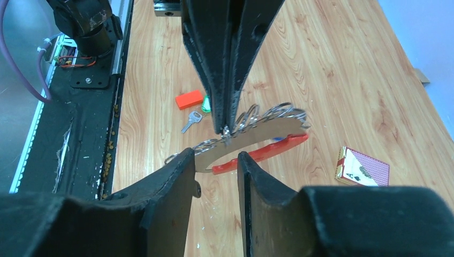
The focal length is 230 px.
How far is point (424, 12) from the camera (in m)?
0.574
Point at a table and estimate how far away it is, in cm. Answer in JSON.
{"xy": [332, 64], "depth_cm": 55.8}
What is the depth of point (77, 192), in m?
0.367
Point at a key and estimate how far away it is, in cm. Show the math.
Location: (191, 121)
Endpoints: (181, 130), (199, 113)
Apparent size = sqrt((199 - 181)^2 + (130 - 113)^2) = 25 px
True size: about 5.0 cm
Depth = focal length * true size / apparent size = 230 * 5.0 / 25 = 46.0 cm
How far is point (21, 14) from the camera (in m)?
0.505
